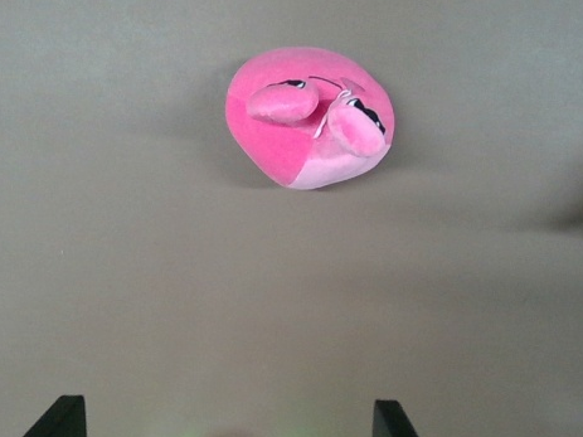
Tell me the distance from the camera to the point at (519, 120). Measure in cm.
about 59.1 cm
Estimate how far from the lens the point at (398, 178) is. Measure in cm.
about 60.4 cm
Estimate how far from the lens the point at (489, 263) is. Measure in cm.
about 62.6 cm
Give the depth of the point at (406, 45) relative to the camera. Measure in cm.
about 57.4 cm
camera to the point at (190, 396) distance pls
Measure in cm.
about 66.4 cm
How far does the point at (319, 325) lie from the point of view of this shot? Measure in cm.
about 64.2 cm
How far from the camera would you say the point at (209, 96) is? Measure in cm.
about 58.3 cm
